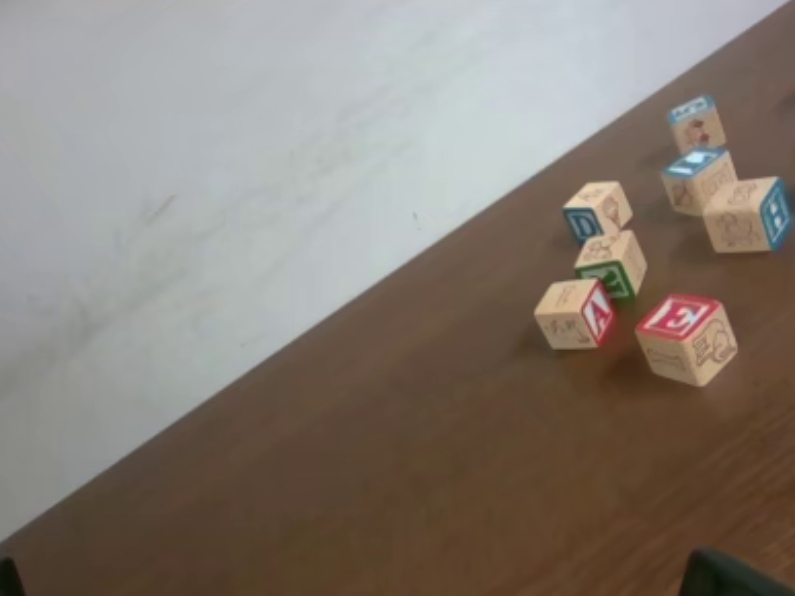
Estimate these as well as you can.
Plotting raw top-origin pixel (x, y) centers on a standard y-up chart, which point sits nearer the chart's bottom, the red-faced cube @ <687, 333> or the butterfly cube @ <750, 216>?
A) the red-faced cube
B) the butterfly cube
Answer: B
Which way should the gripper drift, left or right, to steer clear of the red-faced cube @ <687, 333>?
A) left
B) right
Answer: A
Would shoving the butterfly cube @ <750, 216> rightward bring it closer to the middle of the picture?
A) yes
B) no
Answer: B
